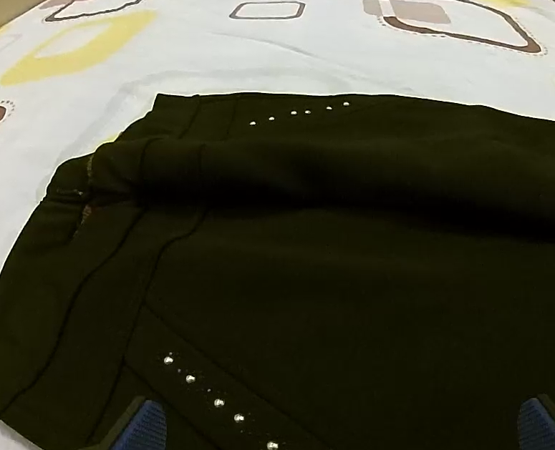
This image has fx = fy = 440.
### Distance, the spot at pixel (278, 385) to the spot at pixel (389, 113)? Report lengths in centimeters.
about 24.2 cm

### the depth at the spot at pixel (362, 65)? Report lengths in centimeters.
about 44.3 cm

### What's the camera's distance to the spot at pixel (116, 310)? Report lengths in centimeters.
about 21.8 cm

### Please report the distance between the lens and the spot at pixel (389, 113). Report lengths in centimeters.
about 33.9 cm

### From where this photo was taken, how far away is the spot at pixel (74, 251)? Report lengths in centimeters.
about 25.0 cm

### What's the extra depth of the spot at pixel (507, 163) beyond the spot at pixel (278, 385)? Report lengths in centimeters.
about 6.6 cm

